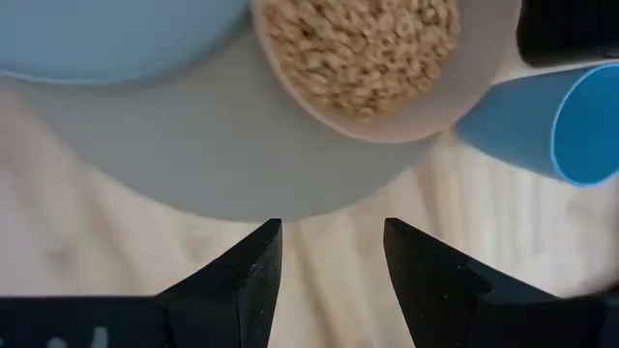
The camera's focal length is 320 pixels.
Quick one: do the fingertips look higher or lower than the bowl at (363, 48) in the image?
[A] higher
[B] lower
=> B
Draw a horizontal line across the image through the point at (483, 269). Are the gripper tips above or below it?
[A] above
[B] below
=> A
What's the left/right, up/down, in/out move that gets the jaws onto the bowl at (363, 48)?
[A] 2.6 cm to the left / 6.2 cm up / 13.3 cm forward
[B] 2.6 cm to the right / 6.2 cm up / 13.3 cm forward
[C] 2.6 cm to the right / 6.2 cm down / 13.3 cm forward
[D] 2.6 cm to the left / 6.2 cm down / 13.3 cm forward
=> B
